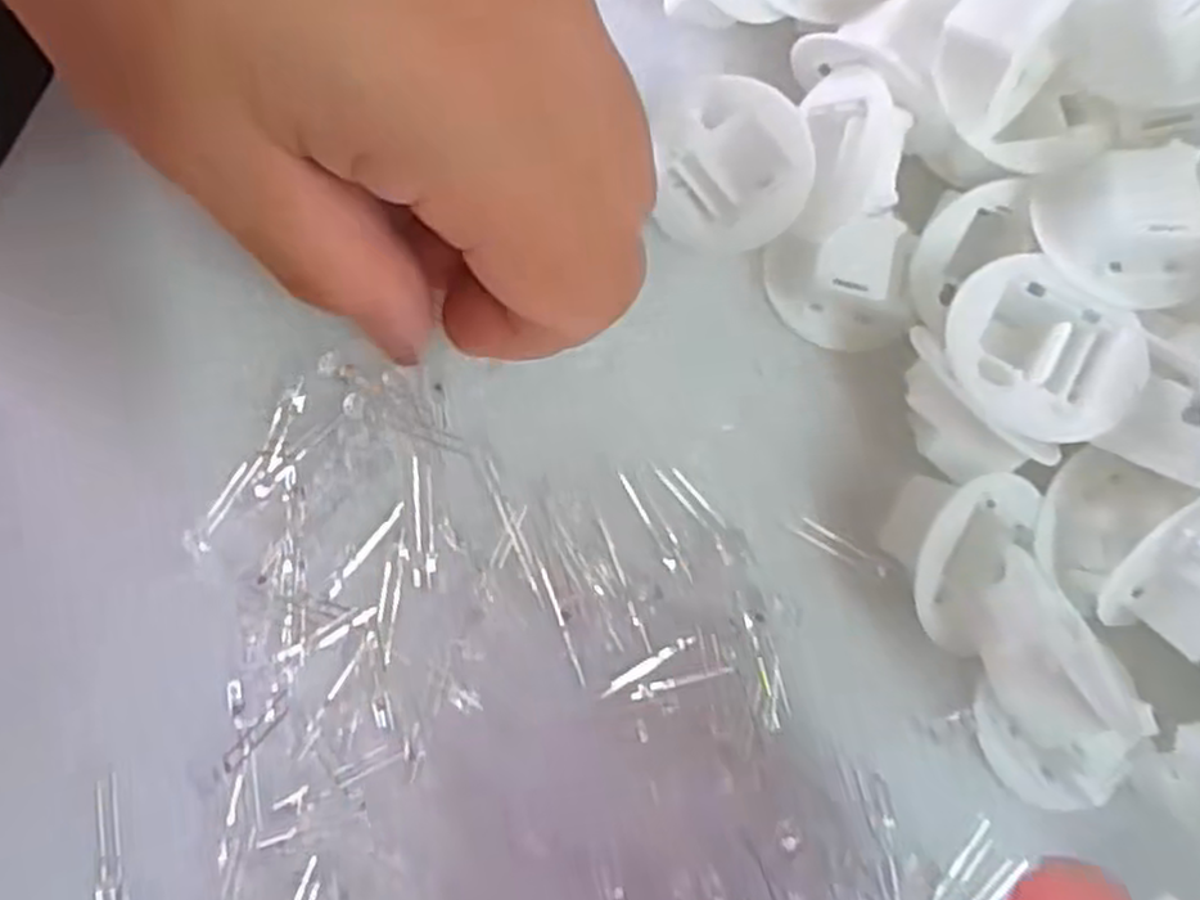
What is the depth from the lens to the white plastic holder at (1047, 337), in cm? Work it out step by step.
Edge pixels: (944, 349), (1148, 349)
Actual size parallel to the image plane ≈ 3.7 cm
Size in pixels = 1148 - 944 = 204 px
Focal length ≈ 940 px
Depth = focal length × actual size / size in pixels = 940 × 3.7 / 204 = 17.0 cm
